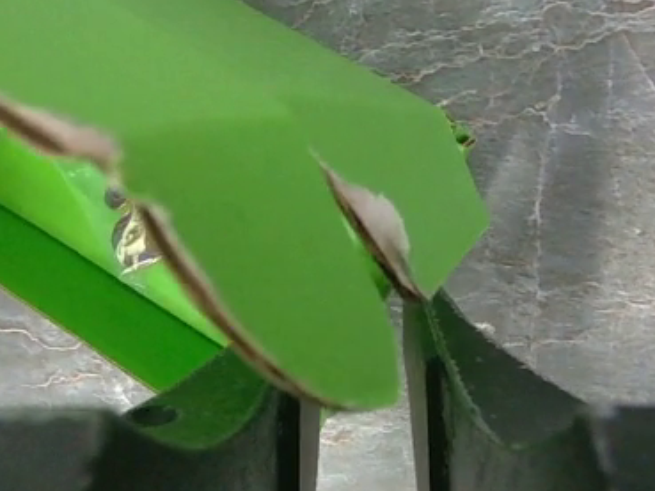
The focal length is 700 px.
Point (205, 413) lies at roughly 79 millimetres from the camera.
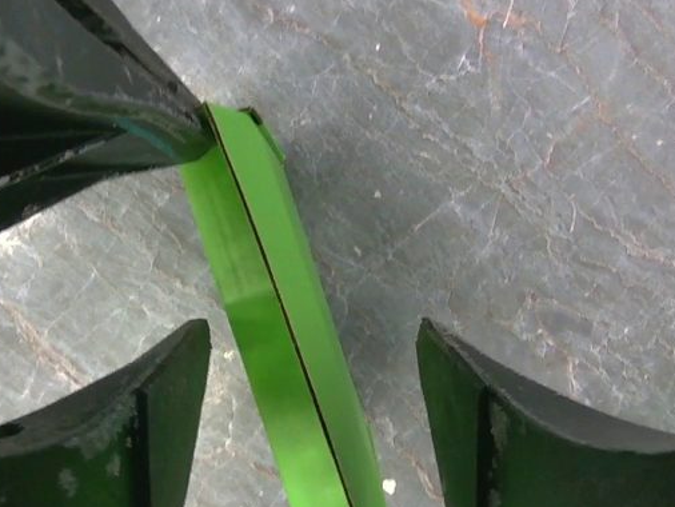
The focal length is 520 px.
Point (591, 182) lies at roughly 243 millimetres from the camera.
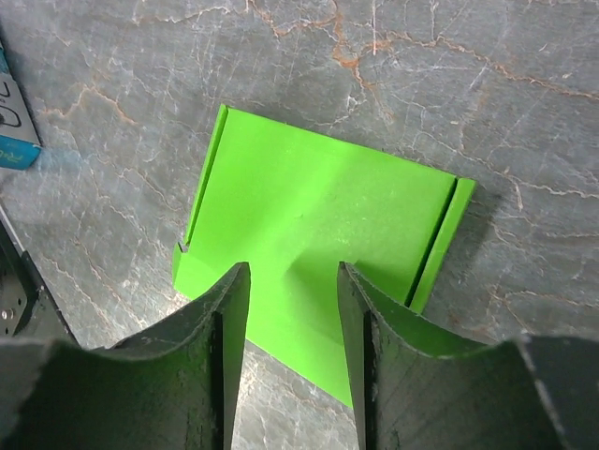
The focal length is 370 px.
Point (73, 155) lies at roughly 310 millimetres from the camera.
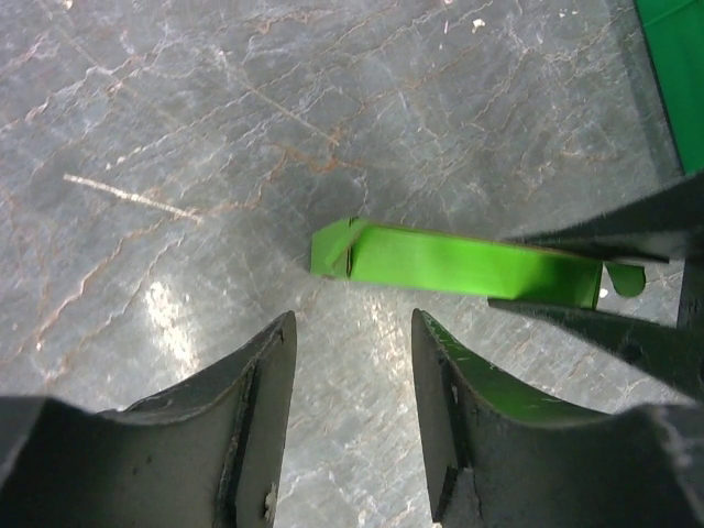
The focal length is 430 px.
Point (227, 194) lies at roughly 237 millimetres from the camera.
